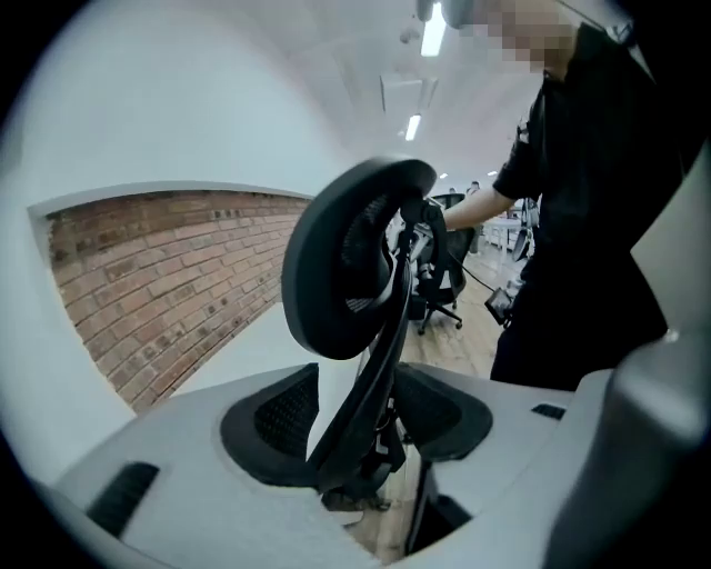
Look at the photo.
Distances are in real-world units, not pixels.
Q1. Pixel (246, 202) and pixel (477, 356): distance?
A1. 2011 mm

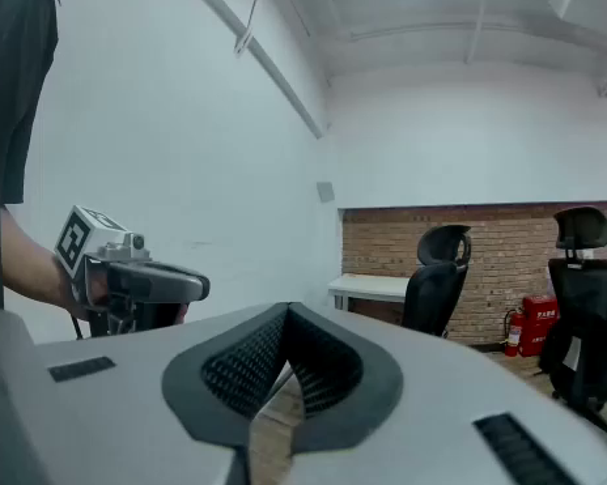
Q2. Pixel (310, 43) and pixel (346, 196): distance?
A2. 1732 mm

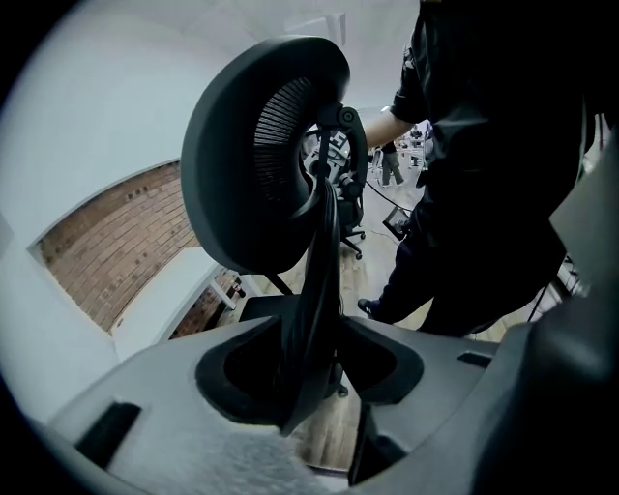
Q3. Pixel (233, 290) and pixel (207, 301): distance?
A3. 316 mm

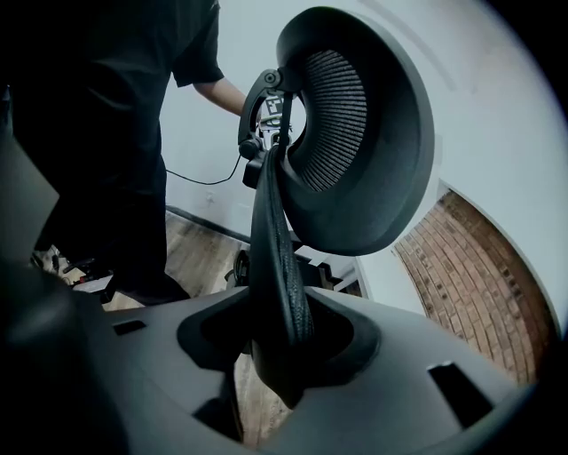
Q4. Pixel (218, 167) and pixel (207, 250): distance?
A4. 692 mm

